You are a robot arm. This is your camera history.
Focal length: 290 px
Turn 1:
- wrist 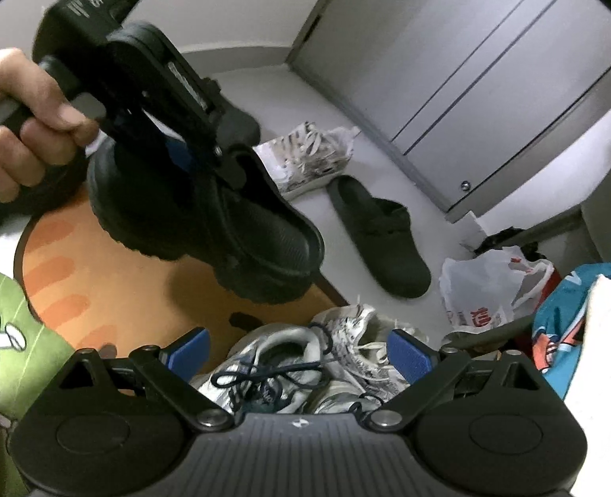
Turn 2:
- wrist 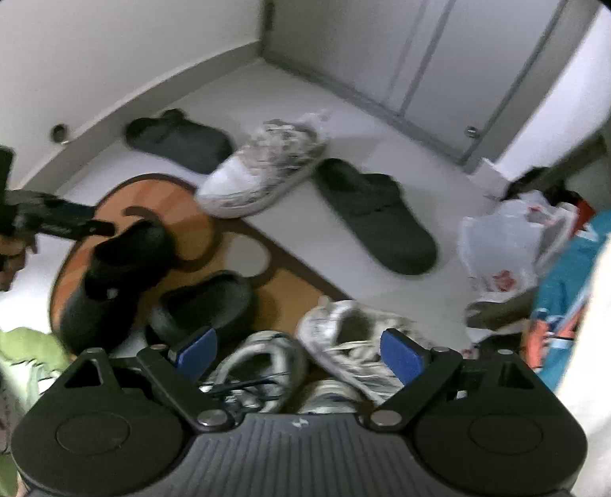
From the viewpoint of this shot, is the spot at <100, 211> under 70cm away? yes
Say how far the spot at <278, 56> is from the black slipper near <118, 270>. about 80.1cm
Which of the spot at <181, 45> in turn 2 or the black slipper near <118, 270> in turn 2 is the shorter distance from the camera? the black slipper near <118, 270> in turn 2
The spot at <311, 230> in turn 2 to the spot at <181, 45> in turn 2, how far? about 58.9cm
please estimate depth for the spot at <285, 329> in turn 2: about 44.2cm
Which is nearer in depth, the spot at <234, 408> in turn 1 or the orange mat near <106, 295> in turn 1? the spot at <234, 408> in turn 1
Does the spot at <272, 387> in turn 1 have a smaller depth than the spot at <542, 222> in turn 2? yes
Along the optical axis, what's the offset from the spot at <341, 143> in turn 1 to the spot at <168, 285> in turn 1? about -20.5cm
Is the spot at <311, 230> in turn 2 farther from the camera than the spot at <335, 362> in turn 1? yes
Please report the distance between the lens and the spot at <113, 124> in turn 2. about 54.8cm
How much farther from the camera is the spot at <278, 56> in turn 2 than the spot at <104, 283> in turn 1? 47.1cm
